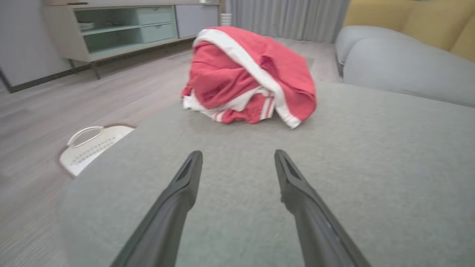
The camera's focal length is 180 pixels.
> Would a robot that picked up the garment located at (252, 74) and carried it to the handle need to move it farther from the camera or closer to the camera?
Farther.
> Is a finger opening of 40 cm wide enough for the garment located at (252, 74)?
Yes.
> Move the handle, not the camera: which way, horizontally, gets it centred in the image?
Right.
> quick one: in the image, would the garment located at (252, 74) go down or up to get to the handle?
Down.
